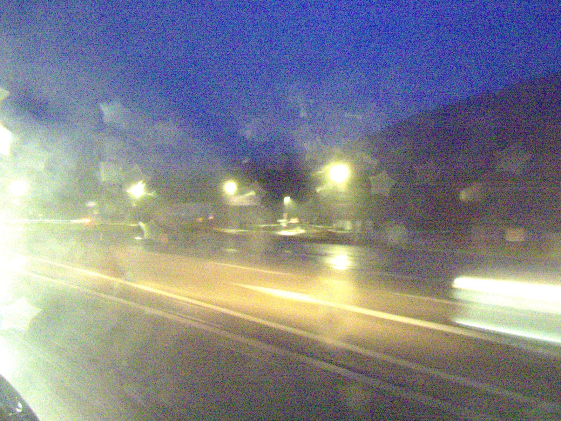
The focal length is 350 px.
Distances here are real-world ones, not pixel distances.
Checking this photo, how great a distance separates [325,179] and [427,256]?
50.7m

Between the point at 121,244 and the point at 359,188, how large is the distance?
95.9 ft

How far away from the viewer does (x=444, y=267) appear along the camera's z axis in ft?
28.1

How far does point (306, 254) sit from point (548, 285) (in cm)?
661

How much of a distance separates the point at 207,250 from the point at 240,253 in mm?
1694

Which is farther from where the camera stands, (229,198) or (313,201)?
(313,201)

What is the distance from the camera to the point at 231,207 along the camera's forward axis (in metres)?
21.4

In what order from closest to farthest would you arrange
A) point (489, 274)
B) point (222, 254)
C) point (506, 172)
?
point (489, 274) → point (222, 254) → point (506, 172)

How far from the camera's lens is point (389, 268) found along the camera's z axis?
28.5 feet

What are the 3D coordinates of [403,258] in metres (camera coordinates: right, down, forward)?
(3.58, 1.36, 10.26)

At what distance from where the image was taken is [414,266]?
8.97 metres

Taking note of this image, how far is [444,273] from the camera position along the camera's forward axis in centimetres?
775

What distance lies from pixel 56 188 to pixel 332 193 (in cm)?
4082

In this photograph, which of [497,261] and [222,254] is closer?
[497,261]

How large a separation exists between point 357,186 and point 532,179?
2031 centimetres

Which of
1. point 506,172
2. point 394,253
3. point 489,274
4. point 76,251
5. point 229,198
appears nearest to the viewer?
point 489,274

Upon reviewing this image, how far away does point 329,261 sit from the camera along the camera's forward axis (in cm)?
989

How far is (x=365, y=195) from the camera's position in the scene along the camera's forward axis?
42833mm

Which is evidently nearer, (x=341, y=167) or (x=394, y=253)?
(x=394, y=253)

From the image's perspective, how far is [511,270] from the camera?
311 inches

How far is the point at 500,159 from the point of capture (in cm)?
7502

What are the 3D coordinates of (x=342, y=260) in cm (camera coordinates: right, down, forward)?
(180, 140, 1013)

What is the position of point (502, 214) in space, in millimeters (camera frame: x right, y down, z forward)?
(44212, 752, 70301)
